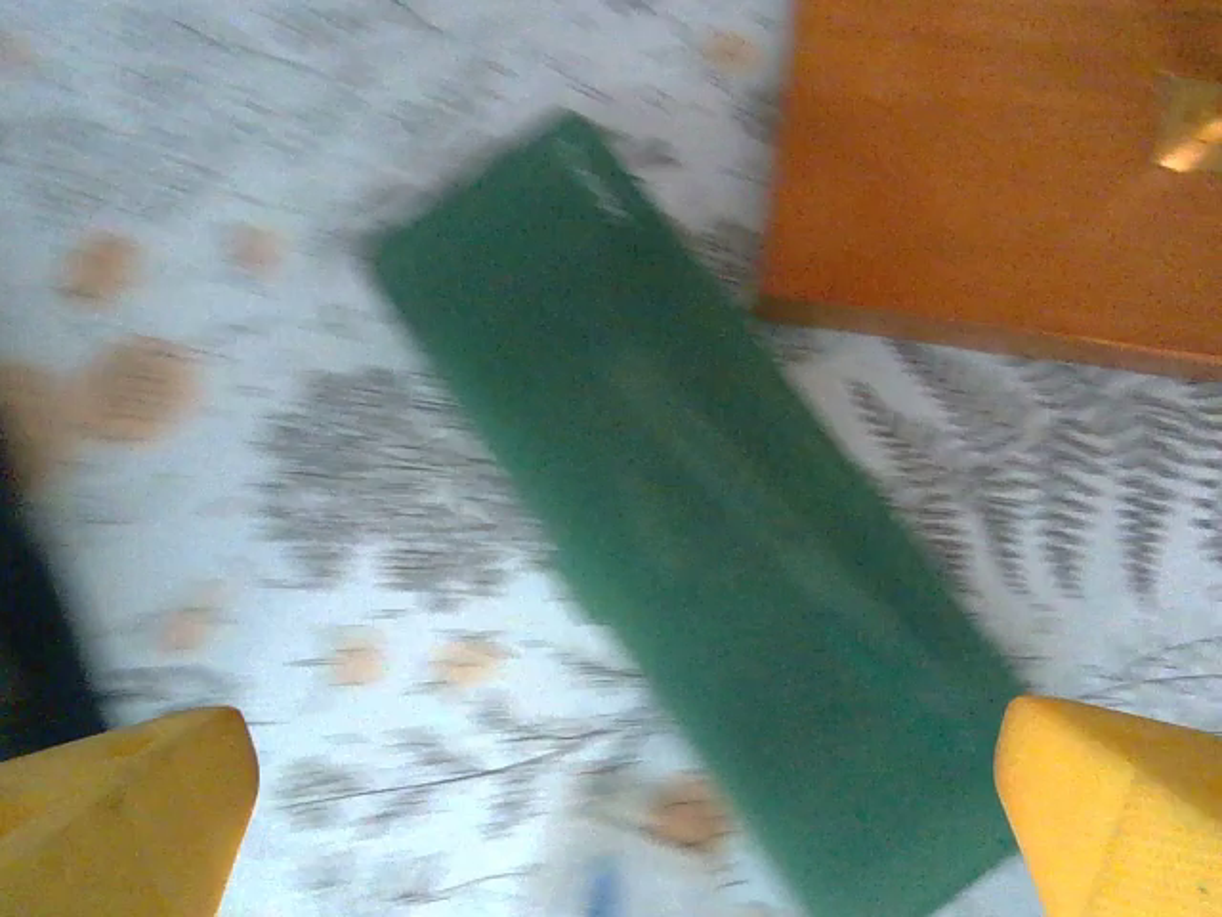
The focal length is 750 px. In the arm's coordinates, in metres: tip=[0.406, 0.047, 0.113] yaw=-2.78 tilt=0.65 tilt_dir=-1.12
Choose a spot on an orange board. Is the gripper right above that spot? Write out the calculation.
Orange board: pixel (993, 172)
Going straight down, the gripper lands at: (647, 687)
Offset right in the picture ≈ 0.091 m
Offset up in the picture ≈ 0.123 m
Picture right, in the arm's axes = (cos(yaw), sin(yaw)) = (cos(-2.78), sin(-2.78)) = (-0.935, -0.354)
Picture up, in the arm's axes = (-sin(yaw), cos(yaw)) = (0.354, -0.935)
Move = offset right × picture right + offset up × picture up = 0.091 × (-0.935, -0.354) + 0.123 × (0.354, -0.935) = (-0.042, -0.147) m
New position = tip + move = (0.406, 0.047) + (-0.042, -0.147) = (0.364, -0.100) m
Distance to move = √((-0.042)² + (-0.147)²) = 0.153 m
Lined up (within 0.02 m)? 0.153 ≥ 0.02, so no
